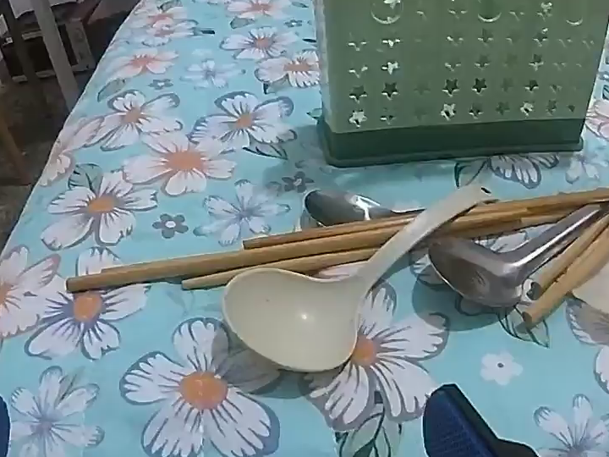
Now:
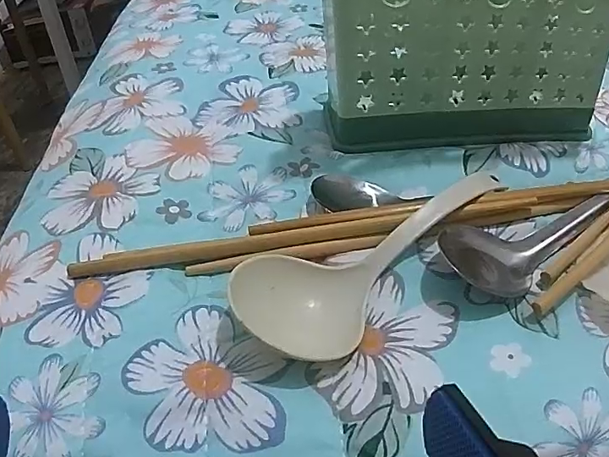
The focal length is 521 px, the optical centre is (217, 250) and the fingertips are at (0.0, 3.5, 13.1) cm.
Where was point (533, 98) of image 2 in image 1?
[524, 110]
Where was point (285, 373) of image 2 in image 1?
[279, 384]
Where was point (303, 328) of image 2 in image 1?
[296, 339]
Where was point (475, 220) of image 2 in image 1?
[467, 232]
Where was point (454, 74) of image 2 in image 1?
[445, 87]
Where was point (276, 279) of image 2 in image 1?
[270, 292]
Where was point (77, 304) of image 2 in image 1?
[76, 317]
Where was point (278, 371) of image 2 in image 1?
[272, 382]
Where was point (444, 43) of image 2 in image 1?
[435, 57]
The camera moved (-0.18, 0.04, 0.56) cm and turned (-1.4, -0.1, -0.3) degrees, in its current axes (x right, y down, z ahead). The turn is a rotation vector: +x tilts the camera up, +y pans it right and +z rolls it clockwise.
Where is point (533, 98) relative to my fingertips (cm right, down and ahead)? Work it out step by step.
In image 1: (524, 110)
Lens distortion: too large to triangulate
Estimated depth ≈ 26.2 cm
Right of the camera ≈ 19.1 cm
Down from the camera ≈ -9.1 cm
Offset = (right, down, depth) - fingertips = (19.1, -9.1, 26.2) - (0.0, 3.5, 13.1) = (19.1, -12.6, 13.1) cm
Between the fingers? no
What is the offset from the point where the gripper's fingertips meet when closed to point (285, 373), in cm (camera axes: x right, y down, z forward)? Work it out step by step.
In image 1: (279, 384)
Lens distortion: small
With the camera's turn undone = (279, 384) rotated by (1.4, 0.1, 0.3) degrees = (279, 371)
Shift in x = 279 - 285 = -6 px, too small to triangulate
Estimated depth ≈ 19.8 cm
Right of the camera ≈ 2.7 cm
Down from the camera ≈ 4.8 cm
Offset = (right, down, depth) - fingertips = (2.7, 4.8, 19.8) - (0.0, 3.5, 13.1) = (2.7, 1.3, 6.7) cm
Between the fingers? no
